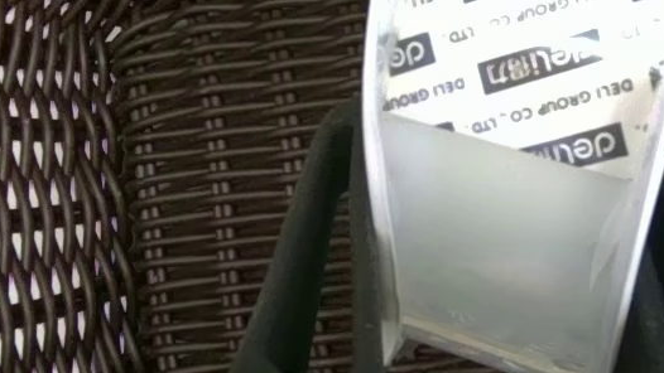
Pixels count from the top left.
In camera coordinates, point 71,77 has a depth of 0.220 meters.
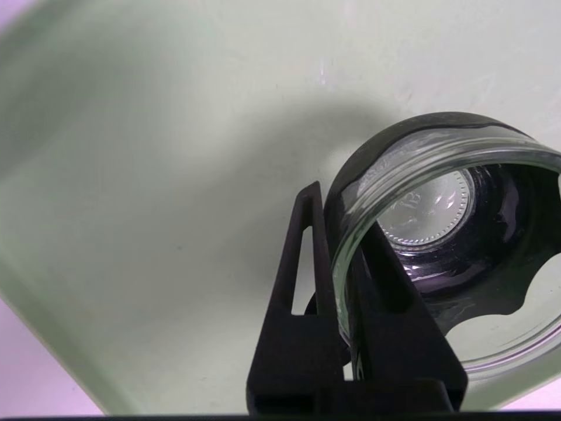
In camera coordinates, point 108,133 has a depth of 0.176 meters.
